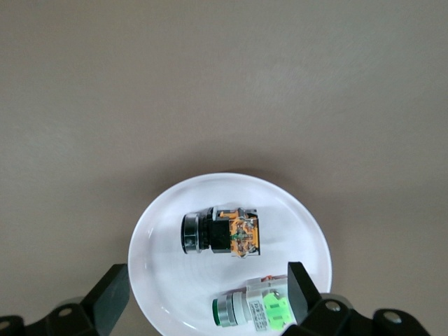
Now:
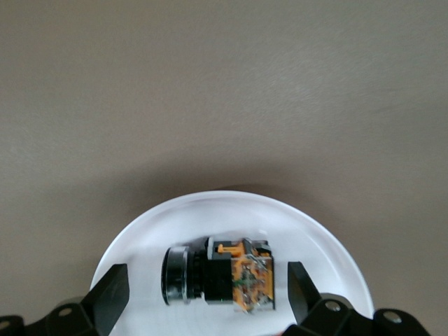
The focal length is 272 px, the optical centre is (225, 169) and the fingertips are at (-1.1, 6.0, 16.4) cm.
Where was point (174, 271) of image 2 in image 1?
[190, 229]
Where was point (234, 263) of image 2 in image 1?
[231, 223]
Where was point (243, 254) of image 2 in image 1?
[237, 217]
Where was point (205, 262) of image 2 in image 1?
[211, 223]
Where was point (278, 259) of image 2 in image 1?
[262, 221]
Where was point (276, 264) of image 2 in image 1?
[260, 224]
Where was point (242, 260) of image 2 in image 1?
[236, 220]
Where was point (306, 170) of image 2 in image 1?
[285, 157]
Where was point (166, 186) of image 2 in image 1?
[181, 171]
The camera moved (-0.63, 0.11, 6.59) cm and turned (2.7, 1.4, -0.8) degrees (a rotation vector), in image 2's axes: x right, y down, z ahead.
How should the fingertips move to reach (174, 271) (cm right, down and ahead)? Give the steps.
Same point in image 1: (190, 229)
Lens distortion: small
With the camera's turn undone = (190, 229) rotated by (-2.7, -1.4, 0.8) degrees = (182, 242)
Parallax in y = 242 - 271 = -29 px
Pixels from centre = 242 - 169 = 73 px
Depth = (focal length * move down - pixels from centre * move ahead) / parallax = (272 * 0.11 - 73 * 6.59) / (-29) = (29.92 - 481.07) / (-29) = -451.15 / (-29) = 15.6 cm
Right of the camera = (x - centre x) * depth / focal length = (174 - 225) * 15.6 / 272 = -2.9 cm
Down from the camera = (y - centre y) * depth / focal length = (271 - 169) * 15.6 / 272 = 5.9 cm
Offset = (right, down, depth) - fingertips = (-2.9, 5.9, 15.6) - (-1.1, 6.0, 16.4) = (-1.8, -0.1, -0.8) cm
Between the fingers? yes
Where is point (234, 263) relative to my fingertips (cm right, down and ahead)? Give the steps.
Same point in image 1: (231, 223)
Lens distortion: small
With the camera's turn undone = (231, 223) rotated by (-2.7, -1.4, 0.8) degrees = (224, 236)
Parallax in y = 236 - 263 = -27 px
Pixels from centre = 236 - 169 = 67 px
Depth = (focal length * move down - pixels from centre * move ahead) / parallax = (272 * 0.11 - 67 * 6.59) / (-27) = (29.92 - 441.53) / (-27) = -411.61 / (-27) = 15.2 cm
Right of the camera = (x - centre x) * depth / focal length = (234 - 225) * 15.2 / 272 = 0.5 cm
Down from the camera = (y - centre y) * depth / focal length = (263 - 169) * 15.2 / 272 = 5.3 cm
Offset = (right, down, depth) - fingertips = (0.5, 5.3, 15.2) - (-1.1, 6.0, 16.4) = (1.6, -0.7, -1.2) cm
Between the fingers? yes
